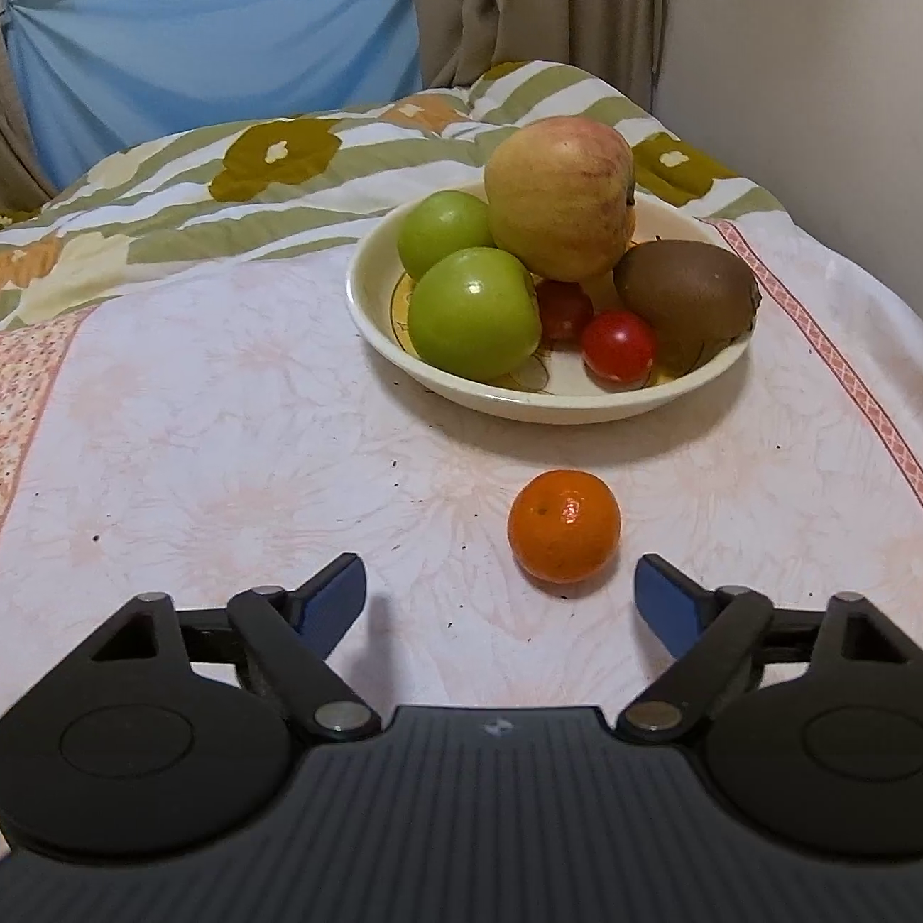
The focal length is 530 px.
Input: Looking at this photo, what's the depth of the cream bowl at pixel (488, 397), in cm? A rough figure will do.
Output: 19
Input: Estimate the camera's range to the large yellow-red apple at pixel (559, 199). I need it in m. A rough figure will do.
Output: 0.18
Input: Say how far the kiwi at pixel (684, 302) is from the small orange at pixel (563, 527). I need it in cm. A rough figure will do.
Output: 11
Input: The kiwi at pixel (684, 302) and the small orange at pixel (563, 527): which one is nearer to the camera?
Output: small orange
